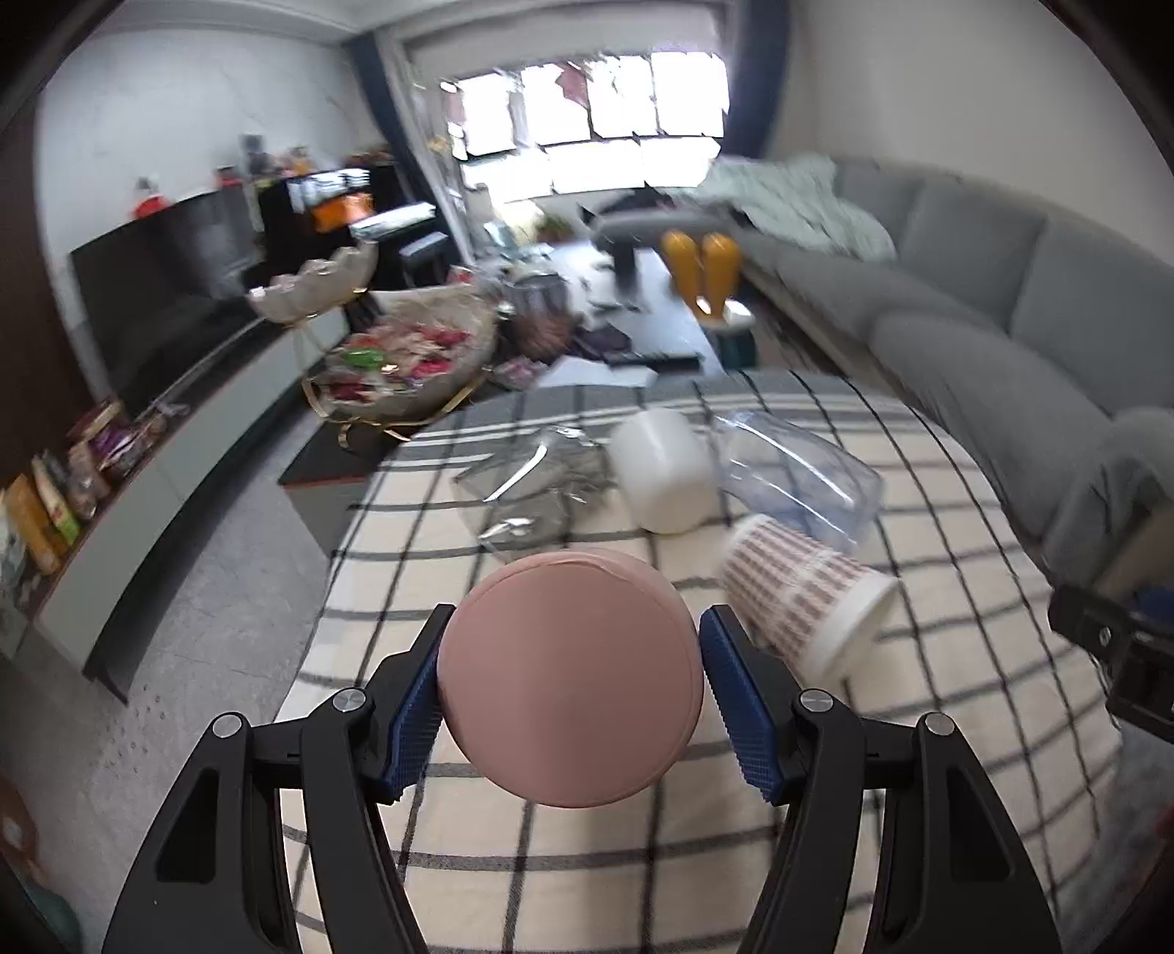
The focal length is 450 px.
### For an observer way out past the houndstooth paper cup @ (817, 604) and the white cup @ (662, 465), facing the camera, which would be the foreground object, the houndstooth paper cup @ (817, 604) or the white cup @ (662, 465)?
the white cup

### A robot ignoring depth compares the image sizes of the white cup @ (662, 465) and the houndstooth paper cup @ (817, 604). Would it overestimate or underestimate the true size of the white cup @ (662, 465) relative to the houndstooth paper cup @ (817, 604)?
underestimate

